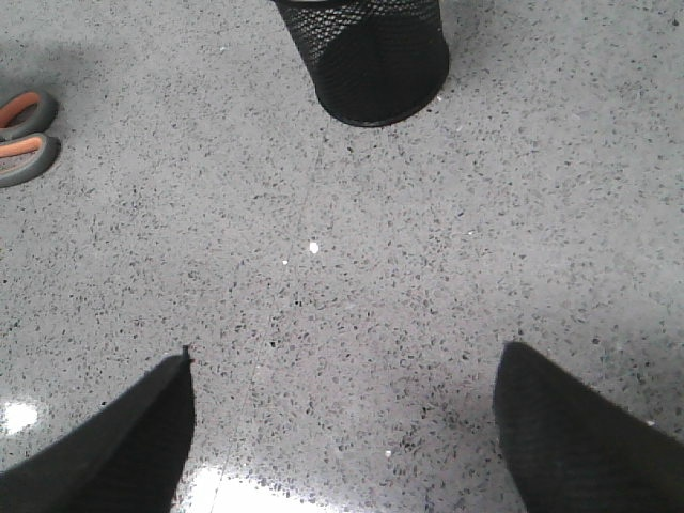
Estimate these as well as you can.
**Question:** how much left or right till im lined up with the scissors
**Answer:** 22.5 cm left

**Question:** image from the wrist: is it up or down to get on the scissors
**Answer:** up

**Question:** How much reach is still needed along the approach axis to get level with the scissors?
**Answer:** 28.1 cm

